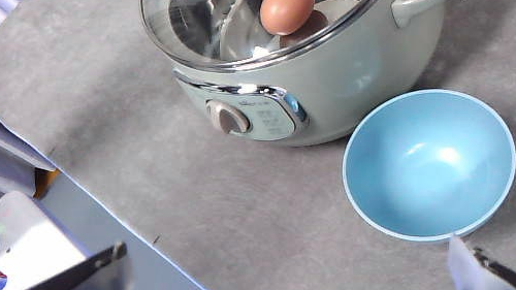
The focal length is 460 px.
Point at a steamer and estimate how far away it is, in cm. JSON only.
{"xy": [317, 85], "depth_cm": 34.6}
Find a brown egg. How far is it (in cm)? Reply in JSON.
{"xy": [287, 3], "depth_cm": 42.1}
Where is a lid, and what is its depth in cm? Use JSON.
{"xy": [205, 1], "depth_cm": 45.6}
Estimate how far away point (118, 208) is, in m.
0.501
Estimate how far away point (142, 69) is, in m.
0.585
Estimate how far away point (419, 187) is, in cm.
38.1
